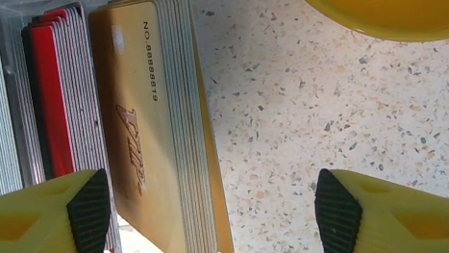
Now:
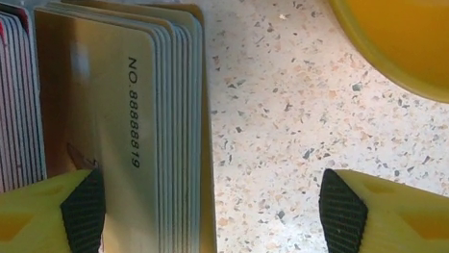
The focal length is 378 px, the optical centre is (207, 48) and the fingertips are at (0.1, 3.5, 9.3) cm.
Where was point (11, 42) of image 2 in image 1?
[71, 23]
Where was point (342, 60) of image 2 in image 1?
[344, 37]
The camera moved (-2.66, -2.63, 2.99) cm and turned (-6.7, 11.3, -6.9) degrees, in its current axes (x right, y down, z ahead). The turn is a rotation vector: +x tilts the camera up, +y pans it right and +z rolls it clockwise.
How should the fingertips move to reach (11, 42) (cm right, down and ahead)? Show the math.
Same point in image 1: (71, 23)
Lens distortion: small
With the camera's turn undone = (71, 23) rotated by (6.7, -11.3, 6.9) degrees = (-17, -50)
Parallax in y = -50 - 42 = -92 px
Pixels from centre = -50 - 48 = -98 px
Depth = (focal length · move down - pixels from centre · move ahead) / parallax = (378 · (-2.63) - (-98) · 2.99) / (-92) = (-994.14 - (-293.02)) / (-92) = -701.12 / (-92) = 7.6 cm
Right of the camera = (x - centre x) · depth / focal length = (11 - 207) · 7.6 / 378 = -3.9 cm
Down from the camera = (y - centre y) · depth / focal length = (42 - 48) · 7.6 / 378 = -0.1 cm
From the fingertips = (right, down, depth) - fingertips = (-3.9, -0.1, 7.6) - (0.1, 3.5, 9.3) = (-4.0, -3.6, -1.7) cm
Is that point where the fingertips would close? no
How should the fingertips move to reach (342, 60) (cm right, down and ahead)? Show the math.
Same point in image 1: (344, 37)
Lens distortion: small
With the camera's turn undone = (344, 37) rotated by (6.7, -11.3, 6.9) degrees = (268, 6)
Parallax in x = 268 - 342 = -74 px
Pixels from centre = 268 - 207 = 61 px
Depth = (focal length · move right - pixels from centre · move ahead) / parallax = (378 · (-2.66) - 61 · 2.99) / (-74) = (-1005.48 - 182.39) / (-74) = -1187.87 / (-74) = 16.1 cm
Right of the camera = (x - centre x) · depth / focal length = (342 - 207) · 16.1 / 378 = 5.8 cm
Down from the camera = (y - centre y) · depth / focal length = (60 - 48) · 16.1 / 378 = 0.5 cm
From the fingertips = (right, down, depth) - fingertips = (5.8, 0.5, 16.1) - (0.1, 3.5, 9.3) = (5.7, -3.0, 6.8) cm
Is that point where the fingertips would close? no
